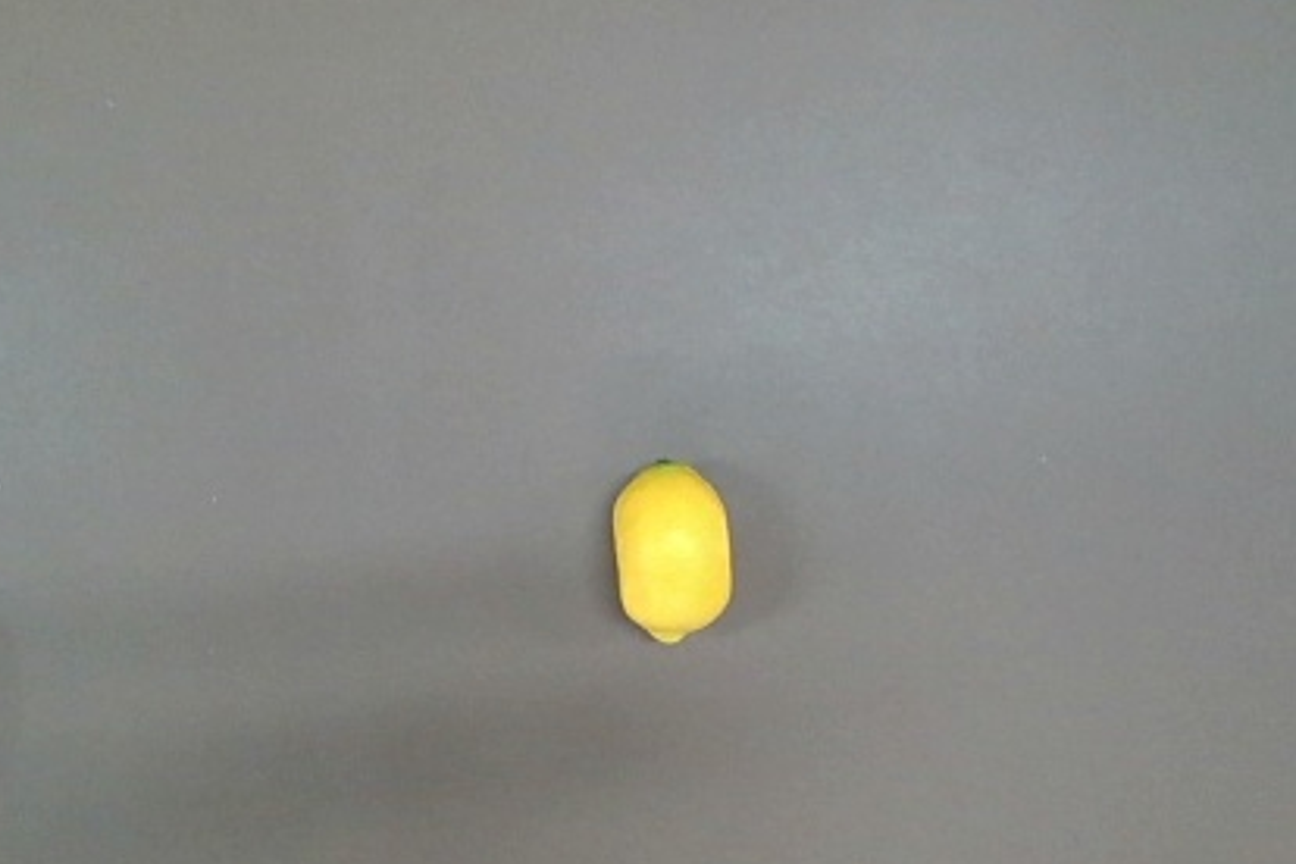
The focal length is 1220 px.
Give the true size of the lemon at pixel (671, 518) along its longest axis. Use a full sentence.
End to end, the lemon at pixel (671, 518) spans about 8.9 centimetres.
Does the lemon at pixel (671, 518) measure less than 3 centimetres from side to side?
no
